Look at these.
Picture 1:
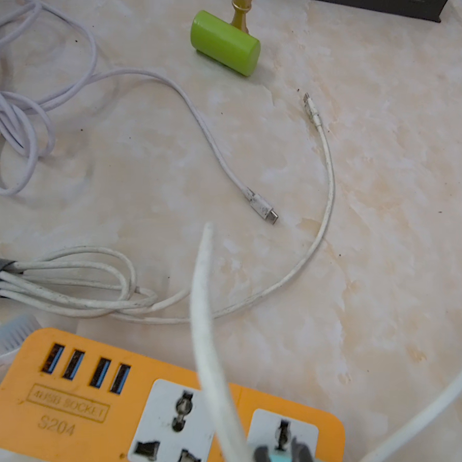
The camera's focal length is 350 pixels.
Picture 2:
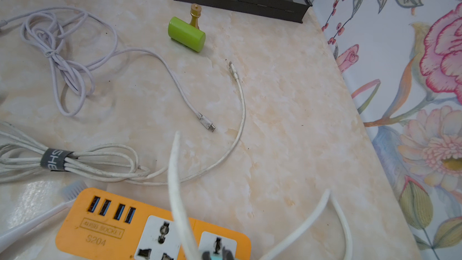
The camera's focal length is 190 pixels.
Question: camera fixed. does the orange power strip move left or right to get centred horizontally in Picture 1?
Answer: right

